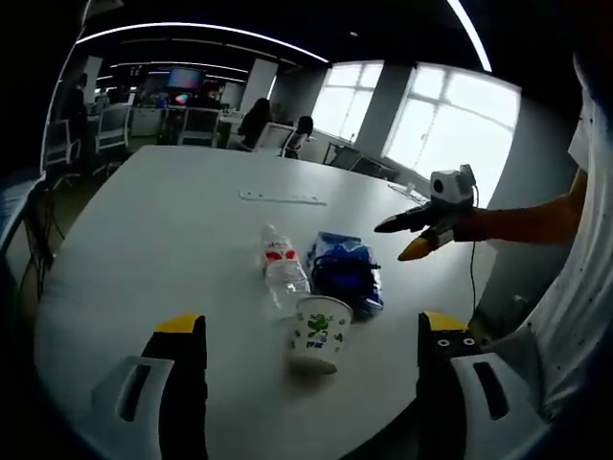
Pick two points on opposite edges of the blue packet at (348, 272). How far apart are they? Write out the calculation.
True size ~ 16.7 cm
Edge pixels: (309, 248), (381, 293)
Size in the image = sqrt((381 - 309)**2 + (293 - 248)**2) = 85 px
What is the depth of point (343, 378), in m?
0.199
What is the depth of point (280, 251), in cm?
29.8
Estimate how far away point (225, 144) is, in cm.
272.9
